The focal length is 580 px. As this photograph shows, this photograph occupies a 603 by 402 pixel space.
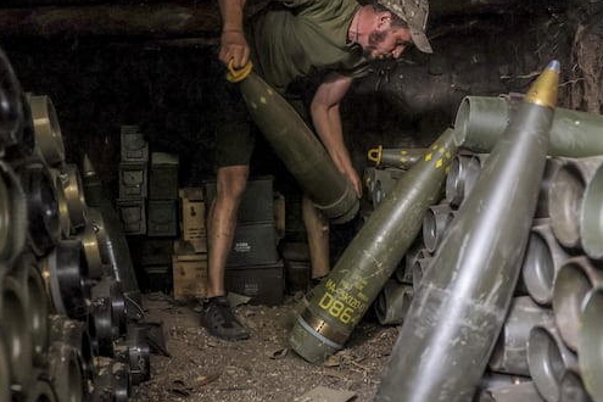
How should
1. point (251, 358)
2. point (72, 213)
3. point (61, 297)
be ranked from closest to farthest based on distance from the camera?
point (61, 297), point (72, 213), point (251, 358)

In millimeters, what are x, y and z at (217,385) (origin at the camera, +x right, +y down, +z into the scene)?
(-415, 908, 2793)

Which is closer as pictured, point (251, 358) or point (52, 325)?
point (52, 325)

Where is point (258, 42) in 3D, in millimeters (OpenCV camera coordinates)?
(-257, -940, 3448)

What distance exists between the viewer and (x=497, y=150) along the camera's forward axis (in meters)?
1.84

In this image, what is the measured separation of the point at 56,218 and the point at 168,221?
103 inches

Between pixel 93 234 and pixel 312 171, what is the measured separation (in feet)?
4.54

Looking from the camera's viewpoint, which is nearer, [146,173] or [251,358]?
[251,358]

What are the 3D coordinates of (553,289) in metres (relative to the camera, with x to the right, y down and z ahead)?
(0.72, 0.25, 1.69)

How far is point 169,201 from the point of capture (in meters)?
4.31

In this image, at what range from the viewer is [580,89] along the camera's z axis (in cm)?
354

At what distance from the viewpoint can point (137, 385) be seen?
2.71 meters

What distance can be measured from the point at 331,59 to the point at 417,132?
6.14 feet

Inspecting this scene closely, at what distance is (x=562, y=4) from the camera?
3.92 meters

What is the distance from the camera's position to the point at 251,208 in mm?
4018

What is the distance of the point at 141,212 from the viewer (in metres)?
4.29

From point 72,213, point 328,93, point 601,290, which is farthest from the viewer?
point 328,93

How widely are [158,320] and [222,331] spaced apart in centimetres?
38

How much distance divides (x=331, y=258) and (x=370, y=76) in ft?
5.47

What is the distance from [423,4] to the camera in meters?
3.33

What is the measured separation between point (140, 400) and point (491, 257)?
1716 mm

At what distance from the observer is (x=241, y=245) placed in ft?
13.1

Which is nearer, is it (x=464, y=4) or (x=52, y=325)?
(x=52, y=325)
